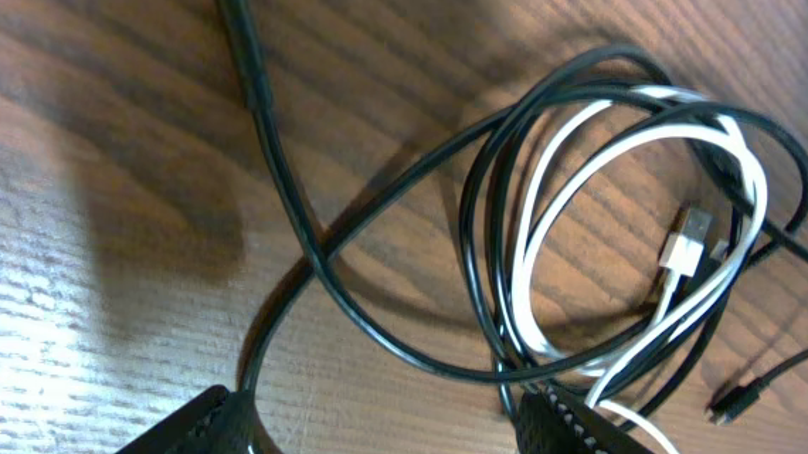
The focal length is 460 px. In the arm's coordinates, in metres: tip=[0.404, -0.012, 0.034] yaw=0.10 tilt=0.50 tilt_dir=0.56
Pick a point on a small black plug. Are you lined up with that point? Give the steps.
Small black plug: at (727, 406)
Where the gripper would land: (319, 333)
Gap right in the image ≈ 0.219 m
Gap up in the image ≈ -0.080 m
Image right, in the arm's axes = (cos(yaw), sin(yaw)) = (cos(0.10), sin(0.10)) = (0.995, 0.100)
Image up, in the arm's axes = (-sin(yaw), cos(yaw)) = (-0.100, 0.995)
Move = gap right · image right + gap up · image up = 0.219 · (0.995, 0.100) + (-0.080) · (-0.100, 0.995) = (0.226, -0.058) m
New position = tip + move = (0.404, -0.012) + (0.226, -0.058) = (0.630, -0.070) m
Distance to move = √(0.226² + (-0.058)²) = 0.233 m
Lined up (within 0.02 m)? 0.233 ≥ 0.02, so no
